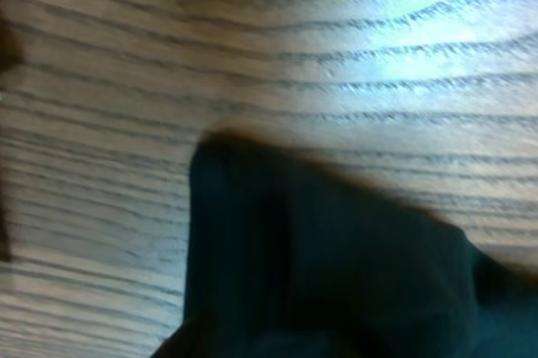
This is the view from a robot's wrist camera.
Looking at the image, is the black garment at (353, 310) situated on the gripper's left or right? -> Right
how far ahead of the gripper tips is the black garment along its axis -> 2.5 cm
